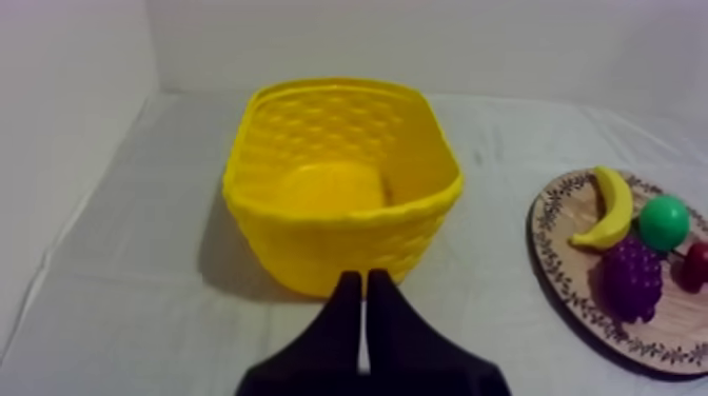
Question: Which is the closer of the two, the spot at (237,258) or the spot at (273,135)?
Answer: spot at (237,258)

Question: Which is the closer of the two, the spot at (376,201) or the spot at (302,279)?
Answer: spot at (302,279)

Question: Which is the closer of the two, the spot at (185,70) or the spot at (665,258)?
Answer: spot at (665,258)

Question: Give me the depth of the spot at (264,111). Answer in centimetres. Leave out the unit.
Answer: 44

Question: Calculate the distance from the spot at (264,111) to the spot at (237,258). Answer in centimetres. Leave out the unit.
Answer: 16

